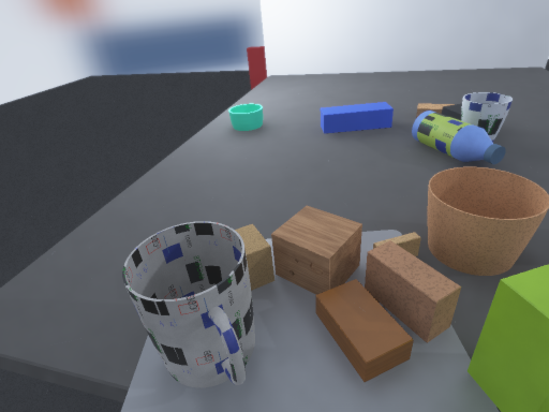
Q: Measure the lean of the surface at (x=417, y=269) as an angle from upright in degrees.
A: 90°.
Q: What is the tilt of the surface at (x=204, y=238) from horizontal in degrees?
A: 90°.
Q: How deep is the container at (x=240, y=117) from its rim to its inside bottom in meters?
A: 0.041 m.
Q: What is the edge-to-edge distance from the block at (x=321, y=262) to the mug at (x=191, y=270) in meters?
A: 0.062 m.
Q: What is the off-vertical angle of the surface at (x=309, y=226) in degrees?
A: 90°.
